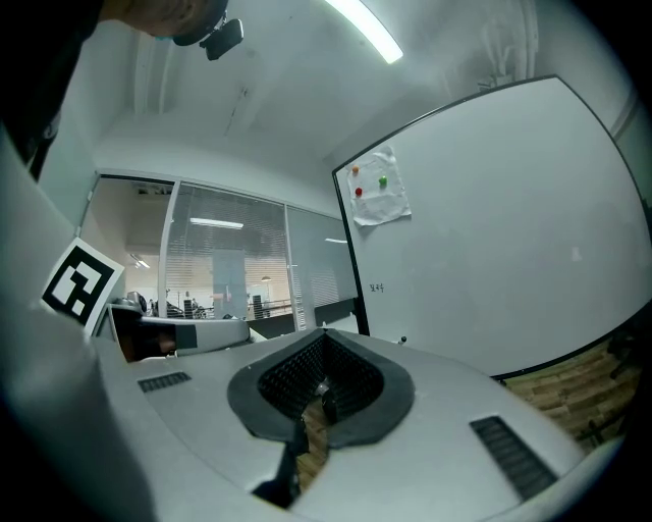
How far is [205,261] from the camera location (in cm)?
116.7

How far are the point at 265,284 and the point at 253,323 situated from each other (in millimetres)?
394

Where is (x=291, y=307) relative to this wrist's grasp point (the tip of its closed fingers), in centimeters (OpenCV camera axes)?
(-37.3, 46.8, 148.8)

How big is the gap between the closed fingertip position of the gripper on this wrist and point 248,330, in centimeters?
8.3

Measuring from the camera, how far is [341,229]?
255.1cm

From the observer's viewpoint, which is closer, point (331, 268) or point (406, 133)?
point (406, 133)

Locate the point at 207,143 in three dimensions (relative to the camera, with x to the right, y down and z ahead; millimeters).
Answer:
(-1448, -1404, 1309)

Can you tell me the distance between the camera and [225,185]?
1.400 m

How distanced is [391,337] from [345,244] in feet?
7.031

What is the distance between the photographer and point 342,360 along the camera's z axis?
82mm

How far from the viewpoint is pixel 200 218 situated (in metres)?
1.196

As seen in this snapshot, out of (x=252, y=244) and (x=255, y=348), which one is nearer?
(x=255, y=348)

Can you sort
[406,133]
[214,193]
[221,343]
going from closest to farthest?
1. [221,343]
2. [406,133]
3. [214,193]

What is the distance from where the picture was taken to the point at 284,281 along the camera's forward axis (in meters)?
1.621

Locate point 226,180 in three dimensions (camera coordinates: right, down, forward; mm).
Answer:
(-1109, -865, 1415)

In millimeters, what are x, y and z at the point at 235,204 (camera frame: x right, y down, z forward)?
(-980, -589, 1459)

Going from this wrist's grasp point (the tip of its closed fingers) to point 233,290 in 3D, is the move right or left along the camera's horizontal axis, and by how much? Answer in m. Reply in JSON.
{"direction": "left", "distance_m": 0.850}

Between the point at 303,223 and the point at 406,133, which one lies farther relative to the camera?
the point at 303,223

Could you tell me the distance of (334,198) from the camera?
8.548 feet

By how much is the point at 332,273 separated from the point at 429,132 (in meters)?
1.895

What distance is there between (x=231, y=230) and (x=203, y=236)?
280 millimetres

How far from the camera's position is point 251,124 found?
1.662 metres

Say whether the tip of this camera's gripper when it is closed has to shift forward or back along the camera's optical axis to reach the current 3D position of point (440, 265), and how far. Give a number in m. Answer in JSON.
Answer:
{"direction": "forward", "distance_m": 0.264}

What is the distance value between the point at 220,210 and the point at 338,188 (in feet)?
4.457

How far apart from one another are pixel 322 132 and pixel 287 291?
97.25 inches

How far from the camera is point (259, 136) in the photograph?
1823 millimetres

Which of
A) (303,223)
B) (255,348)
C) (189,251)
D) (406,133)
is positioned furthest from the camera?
(303,223)
